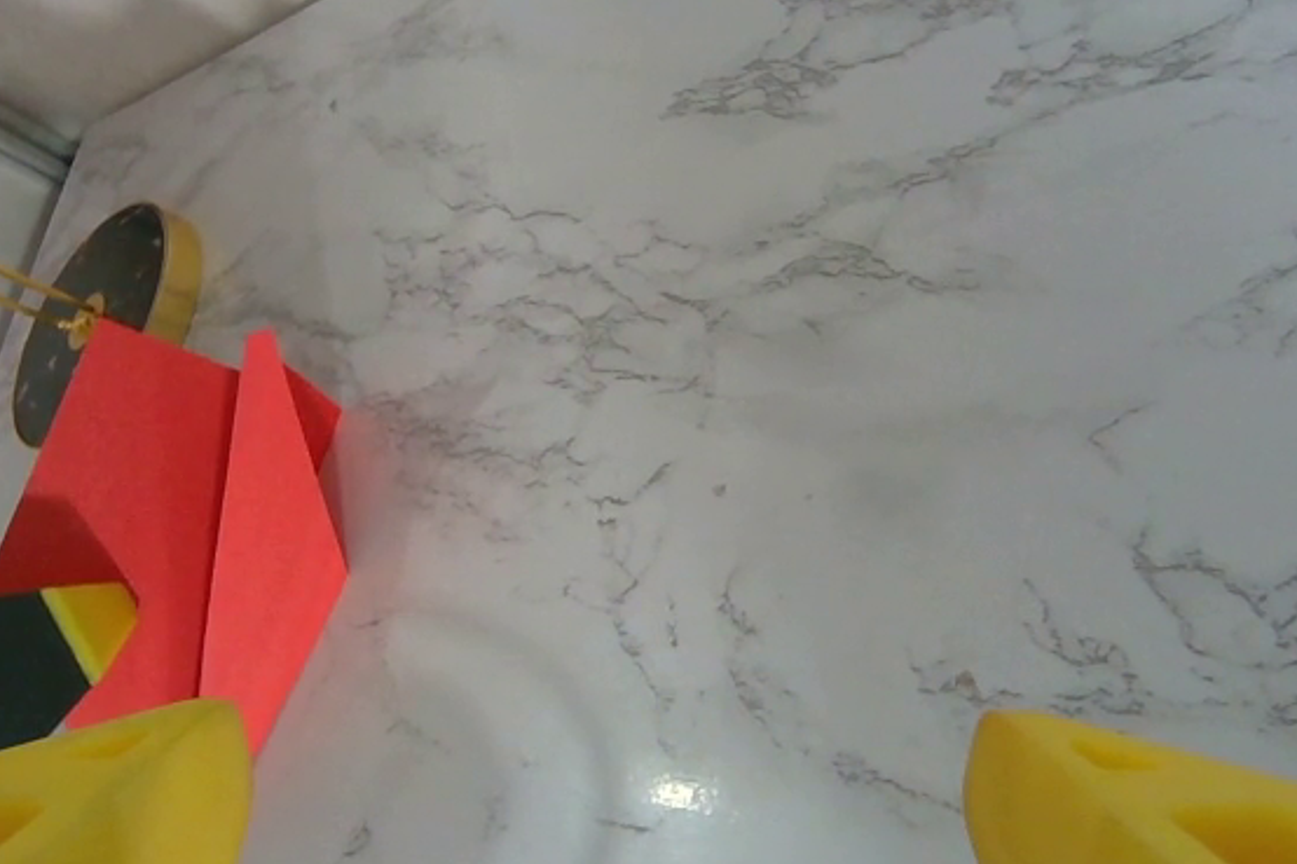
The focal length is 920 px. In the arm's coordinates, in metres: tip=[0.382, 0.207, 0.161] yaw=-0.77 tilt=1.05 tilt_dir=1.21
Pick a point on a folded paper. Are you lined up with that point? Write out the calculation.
Folded paper: at (207, 509)
Where the gripper would land if lowered vertically: (994, 825)
Offset right in the image: about -0.240 m
Offset up in the image: about 0.108 m
Image right, in the arm's axes = (cos(yaw), sin(yaw)) = (cos(-0.77), sin(-0.77)) = (0.718, -0.696)
Image up, in the arm's axes = (-sin(yaw), cos(yaw)) = (0.696, 0.718)
Move = offset right * image right + offset up * image up = -0.240 * (0.718, -0.696) + 0.108 * (0.696, 0.718) = (-0.097, 0.245) m
Target = tip + move = (0.382, 0.207) + (-0.097, 0.245) = (0.285, 0.452) m
Distance to move = sqrt((-0.097)^2 + 0.245^2) = 0.264 m
Lined up (within 0.02 m)? 0.264 >= 0.02, so no
